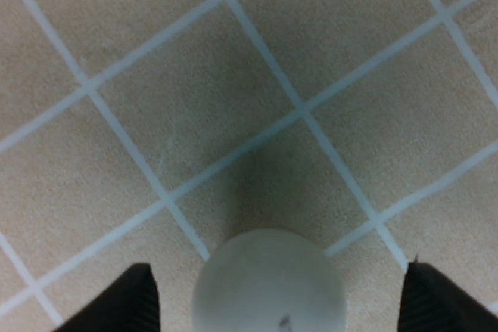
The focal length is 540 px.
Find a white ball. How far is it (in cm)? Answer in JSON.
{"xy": [267, 297], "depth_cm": 11.9}
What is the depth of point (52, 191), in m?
0.154
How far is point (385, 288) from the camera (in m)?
0.155
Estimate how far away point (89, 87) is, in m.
0.151
